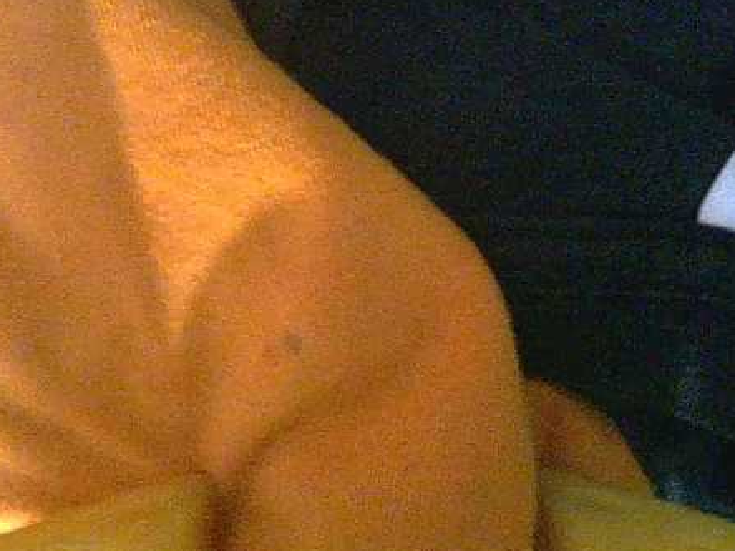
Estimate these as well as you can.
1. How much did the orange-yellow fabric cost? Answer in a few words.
Can't tell from the photo.
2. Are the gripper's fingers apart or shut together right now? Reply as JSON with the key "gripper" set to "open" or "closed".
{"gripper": "open"}
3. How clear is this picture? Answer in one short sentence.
The picture is grainy and rather soft, with little fine detail.
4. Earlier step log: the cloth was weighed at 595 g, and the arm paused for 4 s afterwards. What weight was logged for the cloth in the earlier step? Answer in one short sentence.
The cloth was logged at 595 g.
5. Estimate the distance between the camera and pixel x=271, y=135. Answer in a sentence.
Its depth is about 0.085 m.
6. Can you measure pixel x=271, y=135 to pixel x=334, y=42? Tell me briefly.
Looks like 0.021 m.
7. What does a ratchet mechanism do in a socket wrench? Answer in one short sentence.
It lets the wrench turn a fastener in one direction while swinging back freely in the other.
